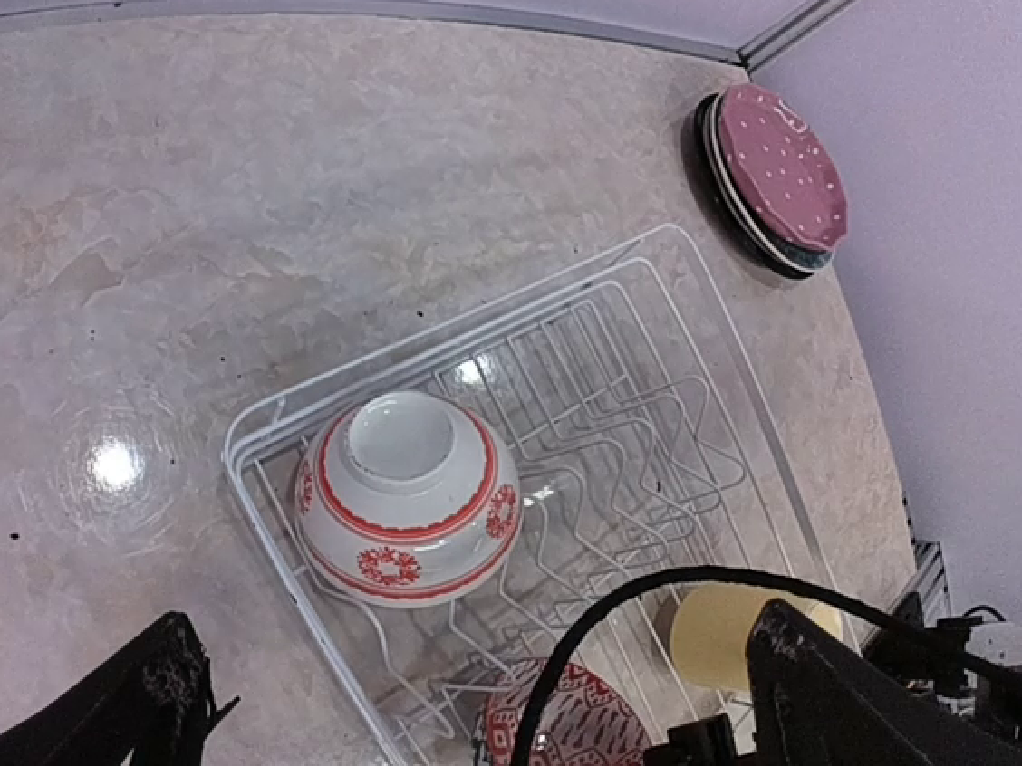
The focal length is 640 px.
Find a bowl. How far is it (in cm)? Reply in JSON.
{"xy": [404, 484], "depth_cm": 25.5}
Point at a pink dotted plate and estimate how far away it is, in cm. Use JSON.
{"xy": [783, 172], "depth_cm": 59.0}
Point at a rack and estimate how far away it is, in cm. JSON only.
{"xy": [611, 372], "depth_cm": 47.7}
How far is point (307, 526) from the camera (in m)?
0.277
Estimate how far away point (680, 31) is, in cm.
70.8
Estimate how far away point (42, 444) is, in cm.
28.3
